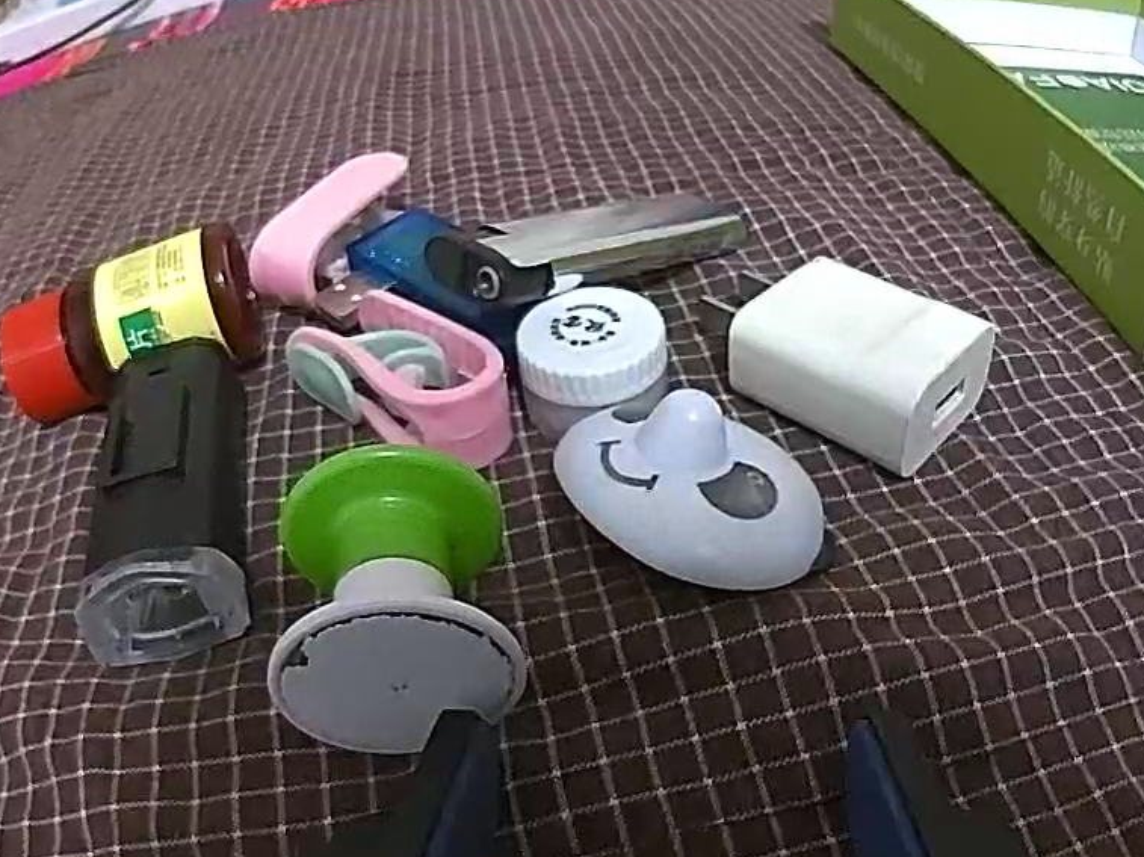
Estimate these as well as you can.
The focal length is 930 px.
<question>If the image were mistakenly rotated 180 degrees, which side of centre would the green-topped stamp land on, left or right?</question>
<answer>right</answer>
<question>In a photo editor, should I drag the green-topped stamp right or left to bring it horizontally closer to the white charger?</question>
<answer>right</answer>
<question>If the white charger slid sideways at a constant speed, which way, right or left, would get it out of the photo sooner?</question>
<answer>right</answer>
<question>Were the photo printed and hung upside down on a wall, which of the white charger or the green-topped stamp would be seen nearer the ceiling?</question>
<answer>the green-topped stamp</answer>
